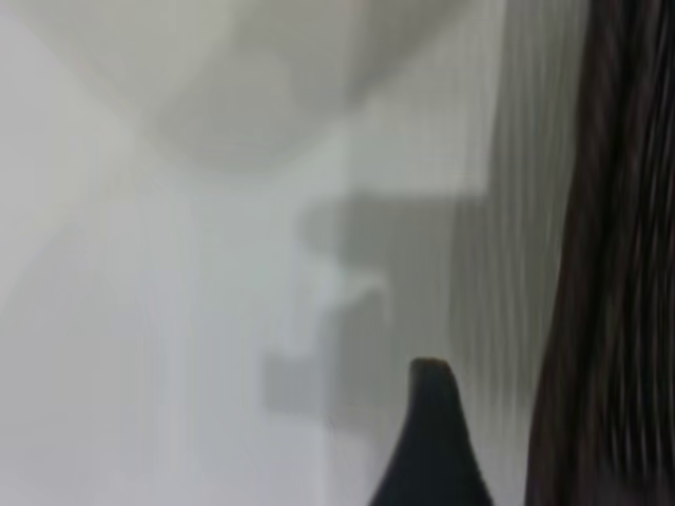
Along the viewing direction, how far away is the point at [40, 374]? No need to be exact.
About 30 cm
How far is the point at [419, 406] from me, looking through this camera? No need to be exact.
About 11 cm
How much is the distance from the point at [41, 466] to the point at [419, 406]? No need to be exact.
About 26 cm
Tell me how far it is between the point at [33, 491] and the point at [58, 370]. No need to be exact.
About 6 cm
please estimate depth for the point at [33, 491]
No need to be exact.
About 30 cm
